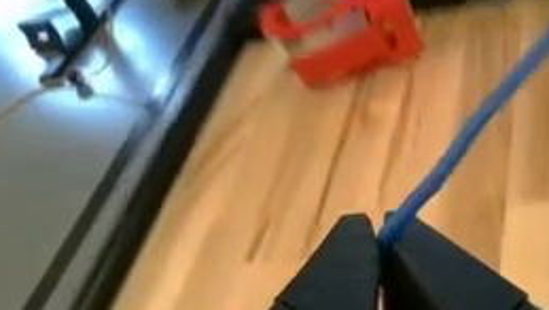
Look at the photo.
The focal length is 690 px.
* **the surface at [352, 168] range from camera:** 0.50 m.
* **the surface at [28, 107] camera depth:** 2.80 m.
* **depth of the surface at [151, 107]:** 2.40 m.
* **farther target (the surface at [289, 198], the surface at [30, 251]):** The surface at [30, 251].
